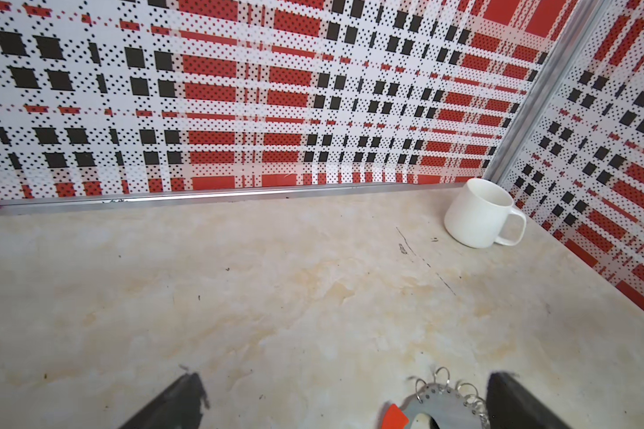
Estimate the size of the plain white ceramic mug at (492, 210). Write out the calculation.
Real span ≈ 10.9 cm
Opposite edges: (471, 246), (504, 190)
Apparent span = sqrt((504 - 471)^2 + (246 - 190)^2) = 65 px
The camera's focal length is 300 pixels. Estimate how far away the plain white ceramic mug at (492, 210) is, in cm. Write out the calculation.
Distance = focal length * real span / apparent span = 300 * 10.9 / 65 = 50.3 cm
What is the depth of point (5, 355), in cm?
25.3
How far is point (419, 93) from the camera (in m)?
0.577
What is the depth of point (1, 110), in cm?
34.8
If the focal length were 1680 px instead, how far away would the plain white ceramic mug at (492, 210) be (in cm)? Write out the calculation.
Distance = focal length * real span / apparent span = 1680 * 10.9 / 65 = 281.7 cm
